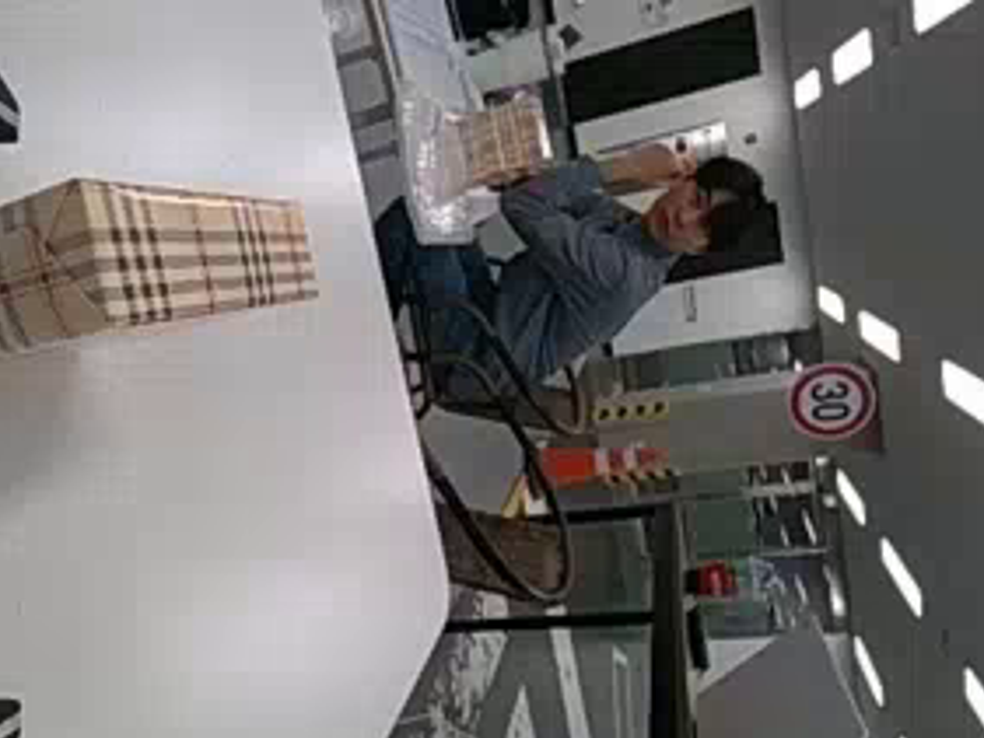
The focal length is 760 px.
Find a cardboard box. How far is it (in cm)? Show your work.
Position in the image: (99, 257)
Endpoints: (23, 201), (52, 345)
Size in pixels = √((52 - 23)² + (345 - 201)²) = 147 px
Actual size ≈ 3.0 cm
Distance = focal length × actual size / size in pixels = 760 × 3.0 / 147 = 15.5 cm
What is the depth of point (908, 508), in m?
6.397
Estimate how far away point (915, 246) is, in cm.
531.6
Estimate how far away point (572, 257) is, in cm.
163.8
